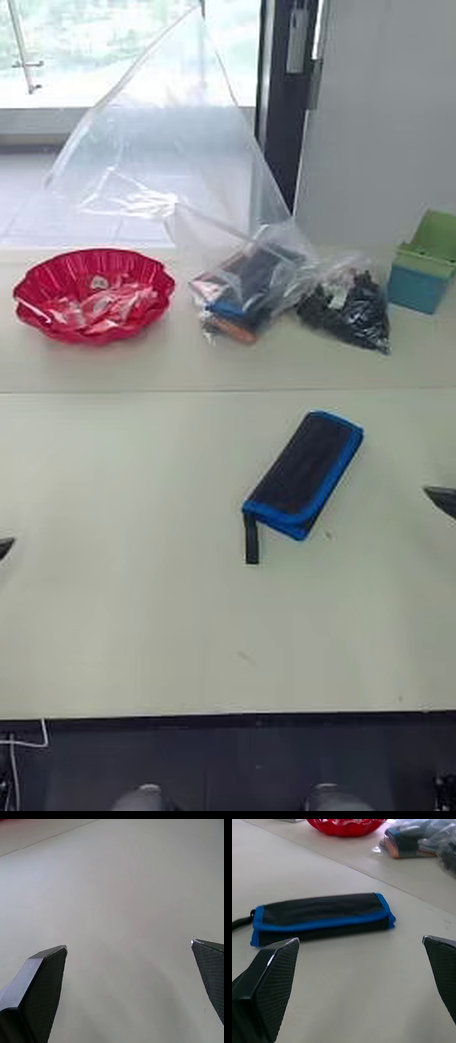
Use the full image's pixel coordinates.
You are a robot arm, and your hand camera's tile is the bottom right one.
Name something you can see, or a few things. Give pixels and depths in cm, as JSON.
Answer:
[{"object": "roll", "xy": [321, 917], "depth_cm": 20.5}]

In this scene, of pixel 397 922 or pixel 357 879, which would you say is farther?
pixel 357 879

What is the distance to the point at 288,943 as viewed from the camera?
0.281 feet

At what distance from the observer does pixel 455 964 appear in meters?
0.07

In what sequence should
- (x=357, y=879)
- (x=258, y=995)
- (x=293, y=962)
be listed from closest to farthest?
(x=258, y=995)
(x=293, y=962)
(x=357, y=879)

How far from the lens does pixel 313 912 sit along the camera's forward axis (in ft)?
0.69

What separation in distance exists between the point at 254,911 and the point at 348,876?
0.17 metres

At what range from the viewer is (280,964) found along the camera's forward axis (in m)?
0.07

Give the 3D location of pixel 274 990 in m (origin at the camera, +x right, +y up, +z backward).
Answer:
(-0.026, -0.022, -0.069)

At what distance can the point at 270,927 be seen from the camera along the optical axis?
7.60 inches

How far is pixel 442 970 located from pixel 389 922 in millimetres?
131

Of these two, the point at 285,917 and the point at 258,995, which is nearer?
the point at 258,995

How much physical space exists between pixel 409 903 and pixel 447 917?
51 millimetres

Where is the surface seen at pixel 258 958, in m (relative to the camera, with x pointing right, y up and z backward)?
(-0.033, -0.011, -0.069)

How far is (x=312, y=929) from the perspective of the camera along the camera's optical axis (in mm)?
195

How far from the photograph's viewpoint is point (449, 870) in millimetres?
338

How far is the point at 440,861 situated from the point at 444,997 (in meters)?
0.37

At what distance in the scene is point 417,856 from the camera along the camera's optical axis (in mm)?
385
